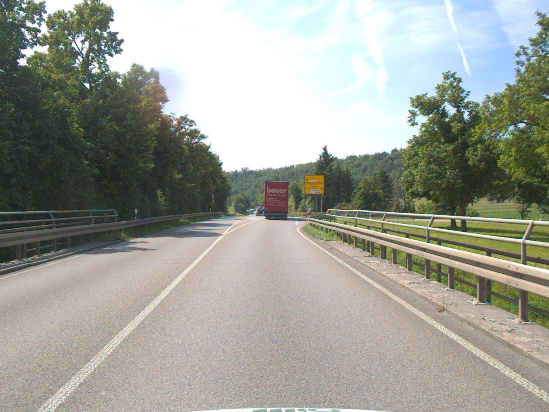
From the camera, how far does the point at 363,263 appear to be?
48.0 ft

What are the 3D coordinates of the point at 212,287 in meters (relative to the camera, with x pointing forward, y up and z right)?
(10.30, -1.44, -1.15)

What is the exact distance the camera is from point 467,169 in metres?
42.2

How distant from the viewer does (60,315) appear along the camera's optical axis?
25.1ft

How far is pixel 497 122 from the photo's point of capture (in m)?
33.9

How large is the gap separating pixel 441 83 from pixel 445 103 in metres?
1.96

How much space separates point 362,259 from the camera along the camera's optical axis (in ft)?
49.0

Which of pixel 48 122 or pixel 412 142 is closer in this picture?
pixel 48 122

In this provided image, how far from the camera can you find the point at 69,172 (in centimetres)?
2711

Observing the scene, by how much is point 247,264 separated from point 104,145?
19152 millimetres

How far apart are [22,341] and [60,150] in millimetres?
17551

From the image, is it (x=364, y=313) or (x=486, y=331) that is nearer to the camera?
(x=486, y=331)

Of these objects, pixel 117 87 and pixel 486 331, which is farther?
pixel 117 87

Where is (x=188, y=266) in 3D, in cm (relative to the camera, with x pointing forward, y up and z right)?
(1391, -144, -216)

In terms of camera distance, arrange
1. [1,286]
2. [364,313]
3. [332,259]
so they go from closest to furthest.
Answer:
[364,313] < [1,286] < [332,259]

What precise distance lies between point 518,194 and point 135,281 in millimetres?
47101

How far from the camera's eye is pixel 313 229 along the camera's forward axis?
31.2 meters

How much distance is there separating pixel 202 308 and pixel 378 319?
257 centimetres

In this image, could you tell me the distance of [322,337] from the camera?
21.3ft

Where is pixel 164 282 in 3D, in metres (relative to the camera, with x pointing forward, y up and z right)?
(10.92, -1.45, -2.18)

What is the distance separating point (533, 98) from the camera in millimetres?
30740

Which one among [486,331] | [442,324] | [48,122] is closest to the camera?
[486,331]

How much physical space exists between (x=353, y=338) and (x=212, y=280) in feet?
17.3
